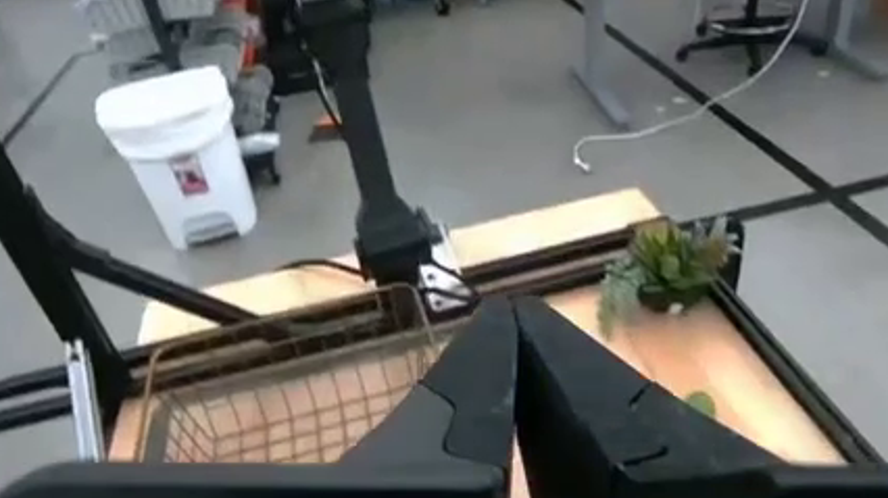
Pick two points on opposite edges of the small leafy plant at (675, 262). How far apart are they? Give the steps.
Actual span ~ 15.7 cm
Edges: (600, 286), (734, 245)
Span in the image = sqrt((734 - 600)**2 + (286 - 245)**2) = 140 px
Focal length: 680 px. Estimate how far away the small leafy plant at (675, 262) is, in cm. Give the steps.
Depth = focal length * actual span / span in the image = 680 * 15.7 / 140 = 76.3 cm
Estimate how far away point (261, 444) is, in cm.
72.1
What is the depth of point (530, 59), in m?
3.621
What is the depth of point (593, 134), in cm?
285.2
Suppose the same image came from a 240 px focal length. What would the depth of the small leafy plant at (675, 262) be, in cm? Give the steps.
Depth = focal length * actual span / span in the image = 240 * 15.7 / 140 = 26.9 cm
